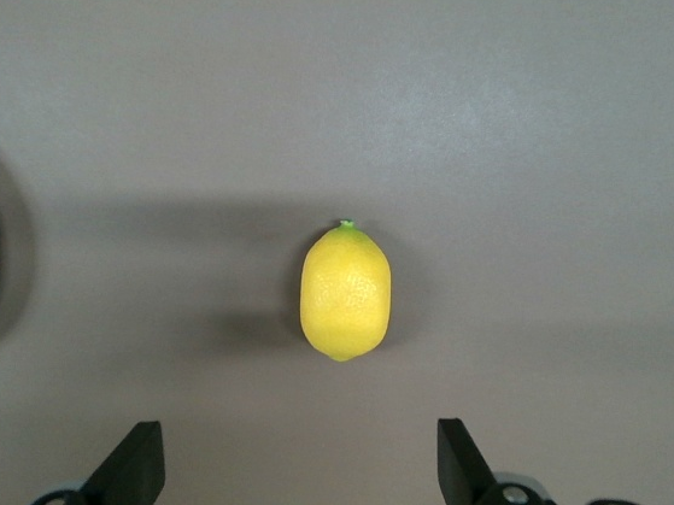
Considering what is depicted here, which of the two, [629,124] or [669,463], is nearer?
[629,124]

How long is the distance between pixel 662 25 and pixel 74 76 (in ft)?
1.298

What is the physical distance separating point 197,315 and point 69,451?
0.165 metres

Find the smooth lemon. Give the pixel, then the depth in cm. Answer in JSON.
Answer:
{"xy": [346, 292], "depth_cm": 28.9}

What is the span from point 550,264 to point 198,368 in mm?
274

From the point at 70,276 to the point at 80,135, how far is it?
0.345 ft

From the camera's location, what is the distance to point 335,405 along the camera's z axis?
36.1 centimetres

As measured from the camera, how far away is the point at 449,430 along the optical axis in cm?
13.9

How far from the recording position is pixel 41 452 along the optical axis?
0.378m

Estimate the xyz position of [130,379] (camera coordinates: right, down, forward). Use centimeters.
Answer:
(-16.2, 10.0, 36.3)

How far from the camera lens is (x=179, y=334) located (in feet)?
1.163

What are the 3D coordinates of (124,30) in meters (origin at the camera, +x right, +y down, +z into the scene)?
(-0.145, -0.151, 0.315)

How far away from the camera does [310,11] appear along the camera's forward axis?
309mm

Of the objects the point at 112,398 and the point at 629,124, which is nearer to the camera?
the point at 629,124

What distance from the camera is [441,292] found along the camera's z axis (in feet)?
1.120

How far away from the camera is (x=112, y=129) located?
0.328 meters

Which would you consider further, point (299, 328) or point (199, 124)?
point (299, 328)

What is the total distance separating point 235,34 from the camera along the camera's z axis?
313mm
